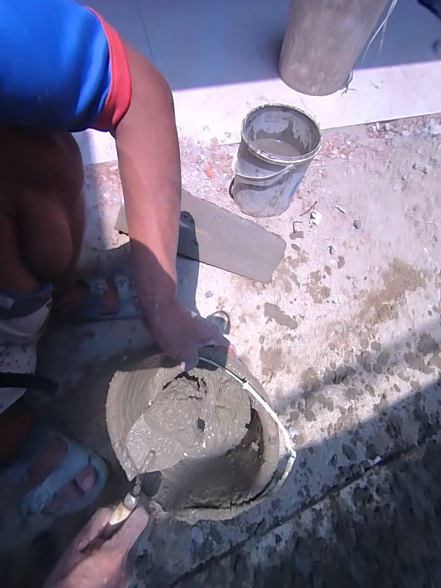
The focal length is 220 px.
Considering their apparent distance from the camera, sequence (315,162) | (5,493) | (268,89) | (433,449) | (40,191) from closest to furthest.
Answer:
(40,191) → (5,493) → (433,449) → (315,162) → (268,89)

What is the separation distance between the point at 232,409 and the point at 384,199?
74.0 cm

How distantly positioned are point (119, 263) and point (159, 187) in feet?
1.299

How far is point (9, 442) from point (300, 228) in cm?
76.4

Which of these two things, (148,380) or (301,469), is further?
(301,469)

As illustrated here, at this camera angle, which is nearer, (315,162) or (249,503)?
(249,503)

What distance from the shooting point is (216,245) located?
55.5 cm

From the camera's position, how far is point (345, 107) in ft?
2.756

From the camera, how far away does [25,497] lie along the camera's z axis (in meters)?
0.367

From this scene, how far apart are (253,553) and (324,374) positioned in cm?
34.5

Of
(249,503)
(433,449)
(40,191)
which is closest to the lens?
(40,191)

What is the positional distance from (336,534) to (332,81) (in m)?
1.256

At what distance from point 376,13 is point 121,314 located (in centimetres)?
122.1

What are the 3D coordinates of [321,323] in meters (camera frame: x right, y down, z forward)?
(0.245, 0.071, 0.534)

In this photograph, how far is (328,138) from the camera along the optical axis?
0.761m

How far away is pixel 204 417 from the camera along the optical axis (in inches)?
15.54

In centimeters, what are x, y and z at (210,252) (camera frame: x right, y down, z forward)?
(-2.6, -10.7, 56.2)

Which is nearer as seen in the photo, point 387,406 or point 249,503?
point 249,503

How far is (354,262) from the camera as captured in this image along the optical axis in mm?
592

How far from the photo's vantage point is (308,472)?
440mm

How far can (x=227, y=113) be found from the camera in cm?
76.8

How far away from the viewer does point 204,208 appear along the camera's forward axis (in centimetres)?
53.9

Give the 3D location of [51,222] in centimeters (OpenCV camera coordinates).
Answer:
(-19.4, -8.2, 25.1)
